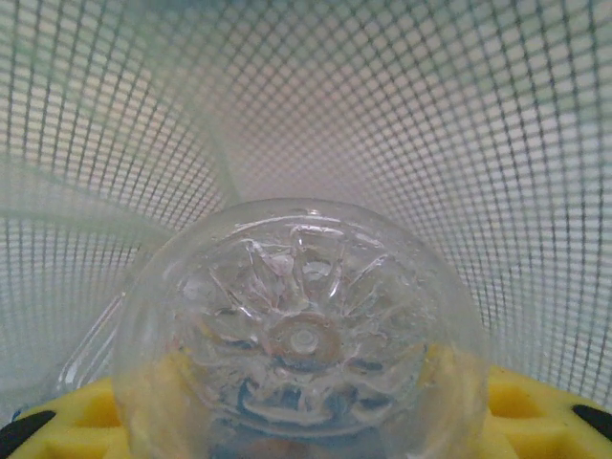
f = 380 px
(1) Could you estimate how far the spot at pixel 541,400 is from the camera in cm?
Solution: 6.6 centimetres.
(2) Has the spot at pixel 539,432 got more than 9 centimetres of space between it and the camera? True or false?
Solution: False.
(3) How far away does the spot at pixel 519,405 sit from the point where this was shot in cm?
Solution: 6.4 centimetres.
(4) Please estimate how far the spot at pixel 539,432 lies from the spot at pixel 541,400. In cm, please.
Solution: 1.2 centimetres.
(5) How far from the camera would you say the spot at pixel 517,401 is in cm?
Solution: 6.6 centimetres.
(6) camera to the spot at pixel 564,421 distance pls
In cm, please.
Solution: 5.9 centimetres.
